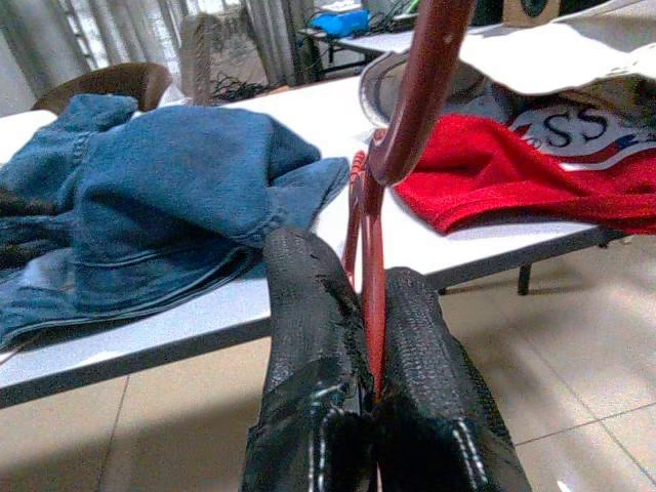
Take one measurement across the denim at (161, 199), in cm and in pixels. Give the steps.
Actual size ≈ 13.1 cm
Opposite edges: (143, 114), (183, 300)
Size in pixels = √((183 − 143)² + (300 − 114)²) = 190 px
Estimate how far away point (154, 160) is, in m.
0.26
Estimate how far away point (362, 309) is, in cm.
7.4
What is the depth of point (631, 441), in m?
0.84
